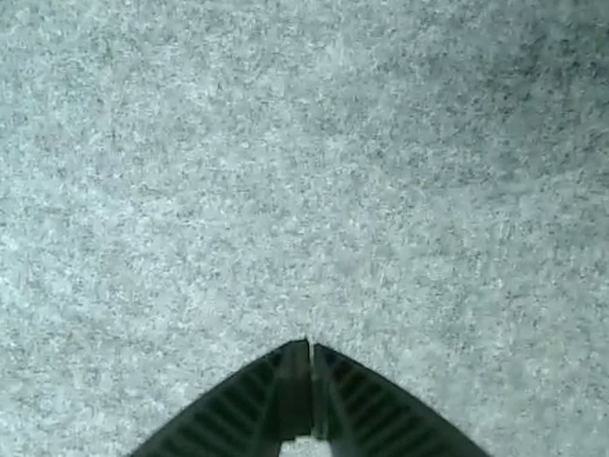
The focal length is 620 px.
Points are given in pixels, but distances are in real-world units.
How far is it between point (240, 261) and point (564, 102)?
0.419ft

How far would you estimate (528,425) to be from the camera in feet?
0.758

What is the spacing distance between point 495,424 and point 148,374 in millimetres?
139

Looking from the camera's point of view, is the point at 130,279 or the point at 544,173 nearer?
the point at 544,173

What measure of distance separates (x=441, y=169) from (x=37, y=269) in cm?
16.0

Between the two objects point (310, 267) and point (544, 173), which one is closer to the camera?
point (544, 173)

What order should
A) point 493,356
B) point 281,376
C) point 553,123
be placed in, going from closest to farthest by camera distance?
1. point 281,376
2. point 553,123
3. point 493,356

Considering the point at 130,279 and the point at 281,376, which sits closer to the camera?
the point at 281,376

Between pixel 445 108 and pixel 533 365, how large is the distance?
101 millimetres

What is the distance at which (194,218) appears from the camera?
236 millimetres

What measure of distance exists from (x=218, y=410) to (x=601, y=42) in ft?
0.564

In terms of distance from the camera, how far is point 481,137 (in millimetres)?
213

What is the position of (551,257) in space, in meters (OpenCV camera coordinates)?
(0.088, 0.010, 0.218)

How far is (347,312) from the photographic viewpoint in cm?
23.5

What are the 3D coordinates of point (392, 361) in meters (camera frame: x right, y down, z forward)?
(0.034, 0.051, 0.237)

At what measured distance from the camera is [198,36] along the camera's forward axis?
0.221 metres

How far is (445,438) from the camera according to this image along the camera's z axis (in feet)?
0.317

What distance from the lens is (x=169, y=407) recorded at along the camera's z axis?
0.258 meters

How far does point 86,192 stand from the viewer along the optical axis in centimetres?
24.1

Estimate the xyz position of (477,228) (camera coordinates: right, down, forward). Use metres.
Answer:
(0.062, 0.000, 0.220)

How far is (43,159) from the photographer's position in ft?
0.788

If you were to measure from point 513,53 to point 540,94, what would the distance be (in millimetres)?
17

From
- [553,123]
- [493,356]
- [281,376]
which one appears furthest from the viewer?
[493,356]
